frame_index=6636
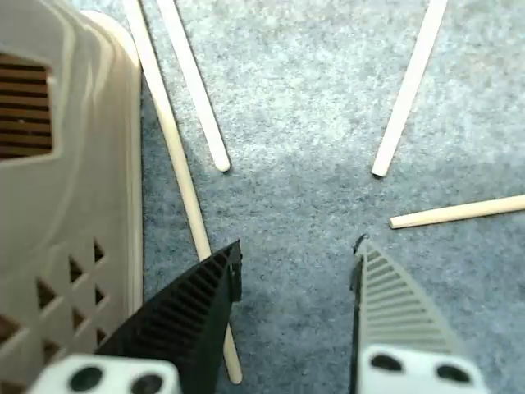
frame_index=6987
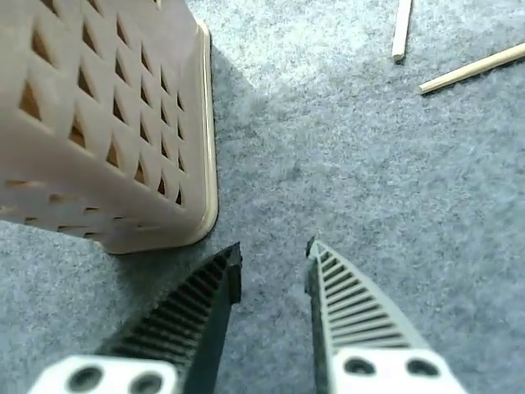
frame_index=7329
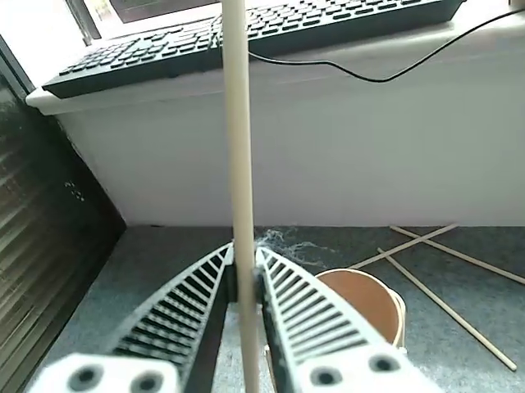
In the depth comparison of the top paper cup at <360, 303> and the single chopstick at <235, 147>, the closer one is the single chopstick.
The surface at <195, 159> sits 0.53 metres from the camera.
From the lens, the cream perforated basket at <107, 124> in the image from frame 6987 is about 0.11 metres away.
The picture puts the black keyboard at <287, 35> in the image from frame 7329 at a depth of 0.35 metres.
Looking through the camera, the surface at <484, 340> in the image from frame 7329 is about 0.38 metres away.
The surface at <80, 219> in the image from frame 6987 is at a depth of 0.14 metres.
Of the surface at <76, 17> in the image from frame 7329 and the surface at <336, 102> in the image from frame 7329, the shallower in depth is the surface at <336, 102> in the image from frame 7329.
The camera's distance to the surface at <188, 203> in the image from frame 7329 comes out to 0.60 metres.
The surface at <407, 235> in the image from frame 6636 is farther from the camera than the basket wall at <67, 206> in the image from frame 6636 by 0.04 metres.
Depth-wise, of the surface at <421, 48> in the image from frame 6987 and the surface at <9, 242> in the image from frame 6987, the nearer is the surface at <421, 48> in the image from frame 6987.
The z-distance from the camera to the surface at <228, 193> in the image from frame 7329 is 0.56 metres.
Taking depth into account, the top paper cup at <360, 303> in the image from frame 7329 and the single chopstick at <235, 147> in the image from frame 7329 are 0.21 metres apart.
